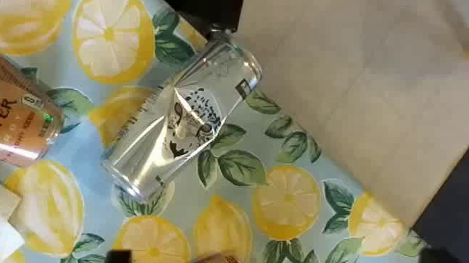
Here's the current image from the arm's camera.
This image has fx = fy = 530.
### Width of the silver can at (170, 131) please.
roughly 6.3 cm

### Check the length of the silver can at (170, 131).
roughly 15.3 cm

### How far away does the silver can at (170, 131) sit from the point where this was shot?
roughly 43.1 cm

